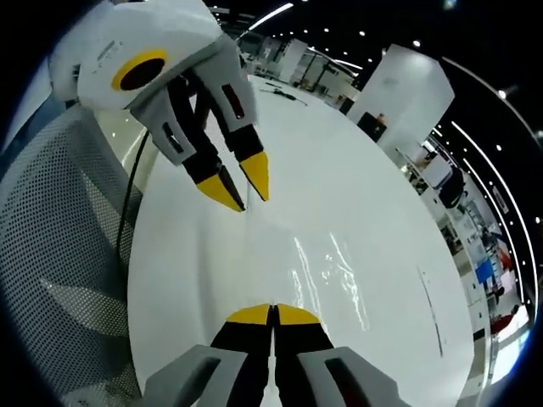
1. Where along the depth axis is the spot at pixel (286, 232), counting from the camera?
25.6cm
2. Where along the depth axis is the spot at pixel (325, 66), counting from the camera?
361.3cm
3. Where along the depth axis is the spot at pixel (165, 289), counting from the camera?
14.9cm
